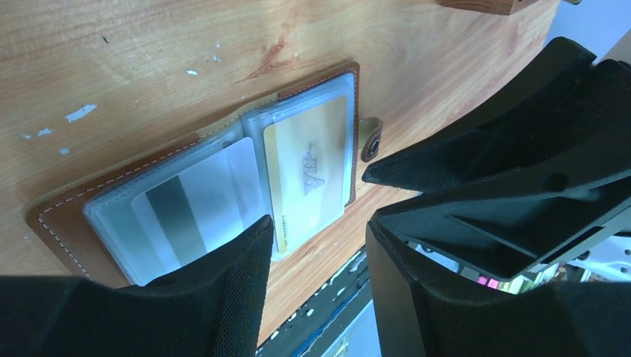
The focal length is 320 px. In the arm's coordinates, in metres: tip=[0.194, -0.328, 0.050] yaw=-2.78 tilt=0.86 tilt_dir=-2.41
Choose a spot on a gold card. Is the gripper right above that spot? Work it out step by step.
Gold card: pixel (305, 139)
Spot straight below the gripper: (279, 196)
Offset right in the image ≈ 0.018 m
Offset up in the image ≈ 0.026 m
Image right, in the arm's axes = (cos(yaw), sin(yaw)) = (cos(-2.78), sin(-2.78)) = (-0.935, -0.354)
Image up, in the arm's axes = (-sin(yaw), cos(yaw)) = (0.354, -0.935)
Move = offset right * image right + offset up * image up = 0.018 * (-0.935, -0.354) + 0.026 * (0.354, -0.935) = (-0.008, -0.031) m
Goal = tip + move = (0.194, -0.328) + (-0.008, -0.031) = (0.186, -0.359) m
Distance to move = sqrt((-0.008)^2 + (-0.031)^2) = 0.032 m
Lined up (within 0.02 m)? 0.032 >= 0.02, so no
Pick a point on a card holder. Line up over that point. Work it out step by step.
Card holder: pixel (64, 227)
Spot straight below the gripper: (279, 196)
Offset right in the image ≈ -0.083 m
Offset up in the image ≈ 0.027 m, after correcting for the viewing angle (in raw pixels, the point is below the landing spot)
Image right, in the arm's axes = (cos(yaw), sin(yaw)) = (cos(-2.78), sin(-2.78)) = (-0.935, -0.354)
Image up, in the arm's axes = (-sin(yaw), cos(yaw)) = (0.354, -0.935)
Move = offset right * image right + offset up * image up = -0.083 * (-0.935, -0.354) + 0.027 * (0.354, -0.935) = (0.087, 0.004) m
Goal = tip + move = (0.194, -0.328) + (0.087, 0.004) = (0.281, -0.324) m
Distance to move = sqrt(0.087^2 + 0.004^2) = 0.087 m
Lined up to begin with (within 0.02 m)? 0.087 >= 0.02, so no
